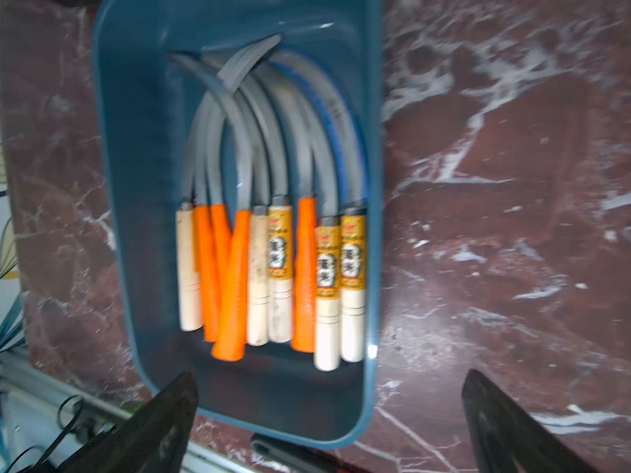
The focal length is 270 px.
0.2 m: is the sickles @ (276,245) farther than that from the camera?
yes
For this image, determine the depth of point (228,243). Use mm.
293 mm
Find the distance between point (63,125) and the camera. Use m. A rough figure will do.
0.37 m
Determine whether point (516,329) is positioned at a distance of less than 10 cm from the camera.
no
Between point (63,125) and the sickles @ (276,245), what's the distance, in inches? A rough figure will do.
14 in
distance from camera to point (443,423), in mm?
256 mm
